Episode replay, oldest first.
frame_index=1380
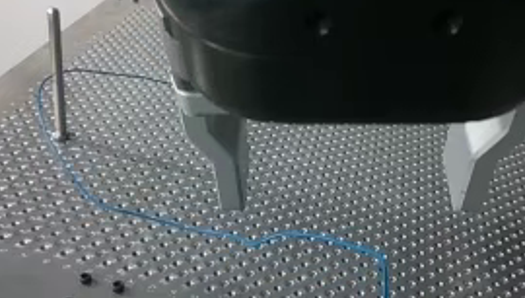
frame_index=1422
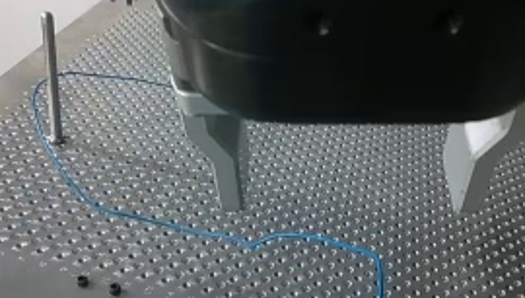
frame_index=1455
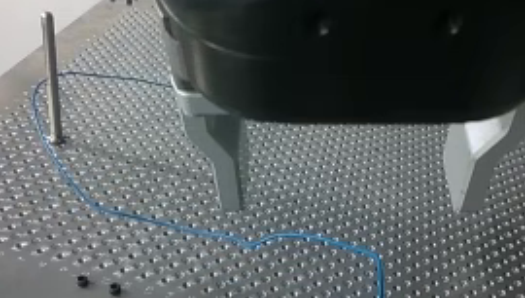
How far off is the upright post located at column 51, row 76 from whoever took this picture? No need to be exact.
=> Approx. 67 cm.
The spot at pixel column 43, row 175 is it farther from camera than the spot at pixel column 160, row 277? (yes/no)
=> Yes.
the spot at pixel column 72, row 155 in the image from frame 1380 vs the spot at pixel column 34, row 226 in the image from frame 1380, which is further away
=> The spot at pixel column 72, row 155 in the image from frame 1380.
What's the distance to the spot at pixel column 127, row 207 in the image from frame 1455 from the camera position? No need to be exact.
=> Approx. 63 cm.
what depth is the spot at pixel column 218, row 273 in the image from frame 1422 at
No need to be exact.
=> Approx. 57 cm.
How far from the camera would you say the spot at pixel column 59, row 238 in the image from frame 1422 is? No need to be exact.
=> Approx. 58 cm.
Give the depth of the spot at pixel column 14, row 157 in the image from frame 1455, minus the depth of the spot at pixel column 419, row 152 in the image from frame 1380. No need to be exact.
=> -12 cm.
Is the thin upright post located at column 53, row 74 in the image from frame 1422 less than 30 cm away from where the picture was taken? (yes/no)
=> No.
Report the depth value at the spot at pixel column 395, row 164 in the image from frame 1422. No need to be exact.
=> Approx. 77 cm.
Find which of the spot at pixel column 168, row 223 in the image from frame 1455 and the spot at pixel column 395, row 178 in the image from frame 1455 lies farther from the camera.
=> The spot at pixel column 395, row 178 in the image from frame 1455.
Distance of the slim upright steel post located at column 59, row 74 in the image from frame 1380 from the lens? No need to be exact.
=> Approx. 67 cm.
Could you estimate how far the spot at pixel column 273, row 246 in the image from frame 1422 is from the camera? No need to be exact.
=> Approx. 61 cm.
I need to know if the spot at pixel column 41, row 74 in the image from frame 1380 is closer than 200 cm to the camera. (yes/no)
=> Yes.
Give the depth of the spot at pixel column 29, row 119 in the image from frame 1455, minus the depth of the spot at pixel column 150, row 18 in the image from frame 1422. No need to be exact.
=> -30 cm.
